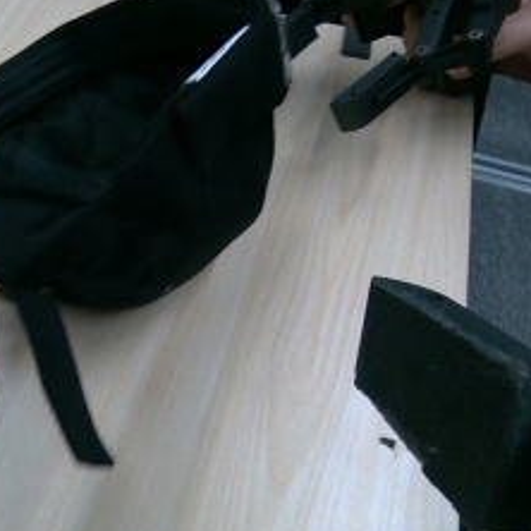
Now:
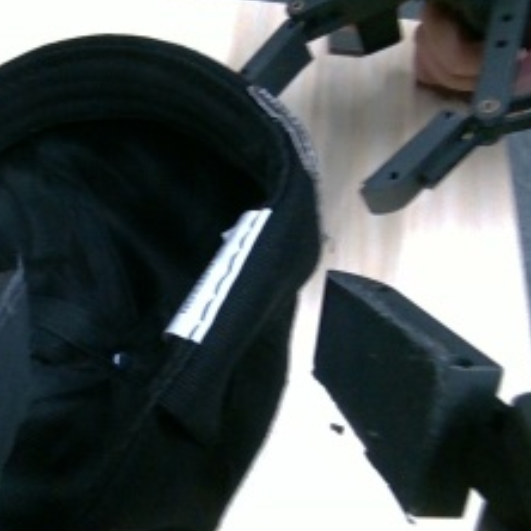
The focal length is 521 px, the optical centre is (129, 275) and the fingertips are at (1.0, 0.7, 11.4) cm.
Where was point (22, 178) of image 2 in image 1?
[93, 100]
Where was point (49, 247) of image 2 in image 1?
[106, 149]
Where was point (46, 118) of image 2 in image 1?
[119, 52]
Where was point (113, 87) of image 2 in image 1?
[166, 26]
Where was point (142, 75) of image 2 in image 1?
[188, 8]
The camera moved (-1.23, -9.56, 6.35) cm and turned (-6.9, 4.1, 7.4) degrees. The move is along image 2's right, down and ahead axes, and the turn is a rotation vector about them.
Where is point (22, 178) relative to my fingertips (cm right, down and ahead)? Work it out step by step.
In image 1: (93, 100)
Lens distortion: small
With the camera's turn undone = (93, 100) rotated by (6.9, -4.1, -7.4) degrees = (25, 34)
Disparity in y = 34 - 178 = -144 px
Pixels from centre = 34 - 275 = -241 px
Depth = (focal length * move down - pixels from centre * move ahead) / disparity = (521 * (-9.56) - (-241) * 6.35) / (-144) = (-4980.76 - (-1530.35)) / (-144) = -3450.41 / (-144) = 24.0 cm
Right of the camera = (x - centre x) * depth / focal length = (22 - 129) * 24.0 / 521 = -4.9 cm
Down from the camera = (y - centre y) * depth / focal length = (178 - 275) * 24.0 / 521 = -4.5 cm
From the fingertips = (right, down, depth) - fingertips = (-4.9, -4.5, 24.0) - (1.0, 0.7, 11.4) = (-5.9, -5.2, 12.6) cm
Would closing now pinch that exact spot? no
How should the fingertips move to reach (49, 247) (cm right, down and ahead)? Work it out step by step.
In image 1: (106, 149)
Lens distortion: small
With the camera's turn undone = (106, 149) rotated by (6.9, -4.1, -7.4) degrees = (46, 86)
Disparity in y = 86 - 247 = -161 px
Pixels from centre = 86 - 275 = -189 px
Depth = (focal length * move down - pixels from centre * move ahead) / disparity = (521 * (-9.56) - (-189) * 6.35) / (-161) = (-4980.76 - (-1200.15)) / (-161) = -3780.61 / (-161) = 23.5 cm
Right of the camera = (x - centre x) * depth / focal length = (49 - 129) * 23.5 / 521 = -3.6 cm
Down from the camera = (y - centre y) * depth / focal length = (247 - 275) * 23.5 / 521 = -1.3 cm
From the fingertips = (right, down, depth) - fingertips = (-3.6, -1.3, 23.5) - (1.0, 0.7, 11.4) = (-4.6, -2.0, 12.1) cm
Would closing now pinch that exact spot? no
